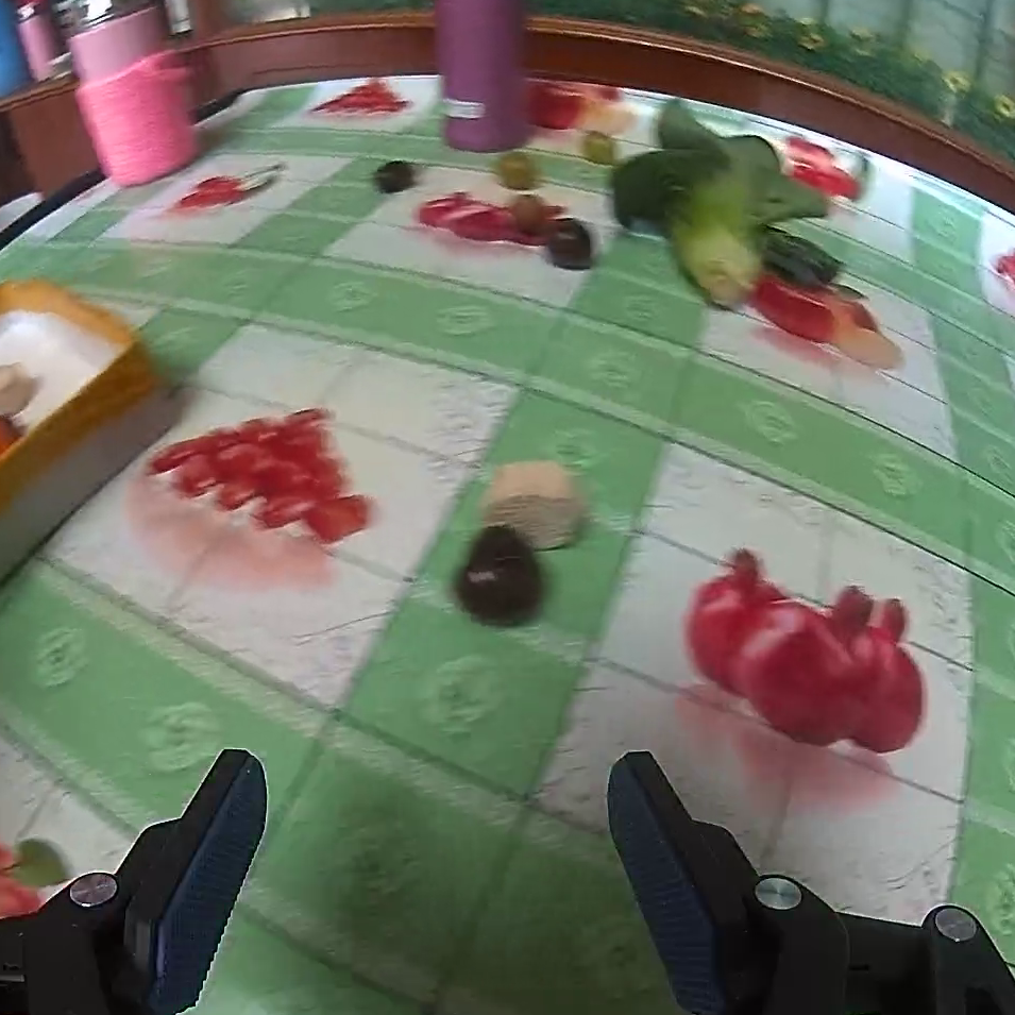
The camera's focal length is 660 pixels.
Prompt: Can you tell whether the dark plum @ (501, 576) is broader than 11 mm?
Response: yes

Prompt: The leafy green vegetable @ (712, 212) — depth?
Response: 254 mm

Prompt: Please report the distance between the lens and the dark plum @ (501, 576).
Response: 176 mm

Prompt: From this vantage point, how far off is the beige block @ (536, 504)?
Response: 183 mm

